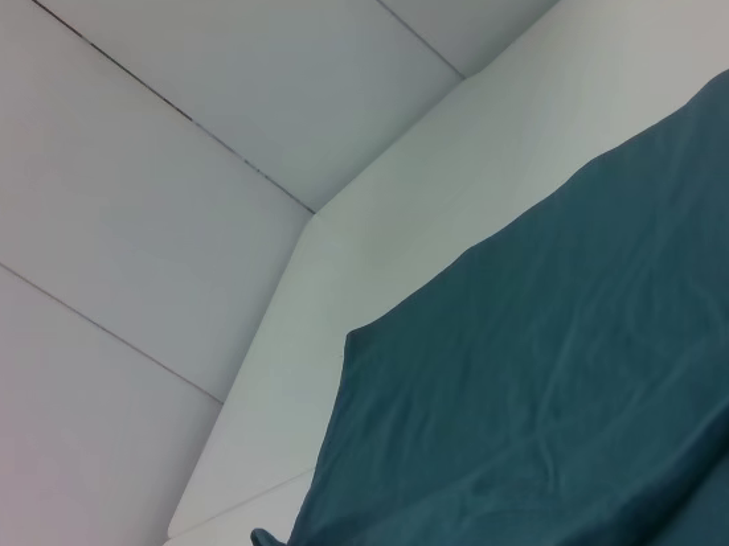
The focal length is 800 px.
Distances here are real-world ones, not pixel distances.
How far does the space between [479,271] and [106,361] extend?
22.26 inches

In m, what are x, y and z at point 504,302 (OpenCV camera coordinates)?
(0.106, 0.022, 0.608)

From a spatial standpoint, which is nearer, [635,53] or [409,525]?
[409,525]

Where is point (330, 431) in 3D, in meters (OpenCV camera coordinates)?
(-0.031, 0.145, 0.726)

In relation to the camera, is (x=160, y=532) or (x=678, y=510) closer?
(x=678, y=510)

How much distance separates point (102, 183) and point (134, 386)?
287 mm

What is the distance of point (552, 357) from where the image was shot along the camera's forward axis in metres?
0.51

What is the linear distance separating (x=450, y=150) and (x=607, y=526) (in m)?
0.63

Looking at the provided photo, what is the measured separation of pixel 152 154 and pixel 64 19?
21.1 cm

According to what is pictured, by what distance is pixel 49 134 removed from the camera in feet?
3.55

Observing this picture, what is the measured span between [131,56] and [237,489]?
64.6cm

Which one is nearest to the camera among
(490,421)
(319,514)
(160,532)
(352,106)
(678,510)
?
(678,510)

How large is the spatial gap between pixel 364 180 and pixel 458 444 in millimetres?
726

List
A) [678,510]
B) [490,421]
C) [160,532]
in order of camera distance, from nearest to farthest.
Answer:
[678,510] → [490,421] → [160,532]

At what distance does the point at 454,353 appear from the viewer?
2.046ft

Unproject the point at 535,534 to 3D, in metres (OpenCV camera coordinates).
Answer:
(0.090, 0.138, 0.422)

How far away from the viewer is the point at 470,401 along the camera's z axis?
55.8 centimetres

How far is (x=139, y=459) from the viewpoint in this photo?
1007 millimetres

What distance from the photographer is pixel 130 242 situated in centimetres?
110.7

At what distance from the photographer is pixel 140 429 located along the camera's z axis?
102.4 cm

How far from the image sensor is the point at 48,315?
3.282 feet

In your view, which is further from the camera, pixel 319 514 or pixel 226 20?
pixel 226 20

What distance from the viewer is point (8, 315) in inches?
38.15
